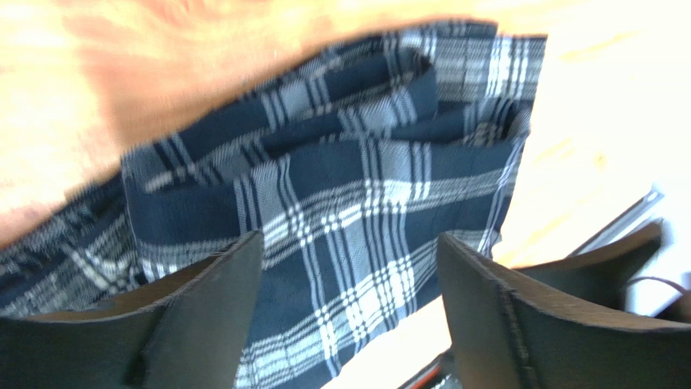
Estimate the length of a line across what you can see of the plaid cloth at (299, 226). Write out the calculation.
True span ~ 17.2 cm
Edge pixels: (234, 102), (362, 347)
Apparent span = sqrt((362 - 234)**2 + (347 - 102)**2) = 276 px
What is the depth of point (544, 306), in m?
0.074
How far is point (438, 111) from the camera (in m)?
0.250
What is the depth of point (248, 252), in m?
0.128
